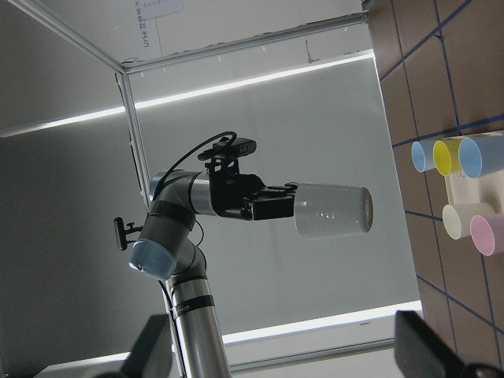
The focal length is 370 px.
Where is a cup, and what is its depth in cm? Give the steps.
Location: (457, 216)
Edge pixels: (467, 203), (469, 234)
Span in pixels = sqrt((469 - 467)^2 + (234 - 203)^2) = 31 px
True span ≈ 6.5 cm
Depth = focal length * true span / span in pixels = 370 * 6.5 / 31 = 77.6 cm
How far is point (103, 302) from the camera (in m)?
2.636
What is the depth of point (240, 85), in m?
2.576
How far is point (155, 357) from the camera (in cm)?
12.4
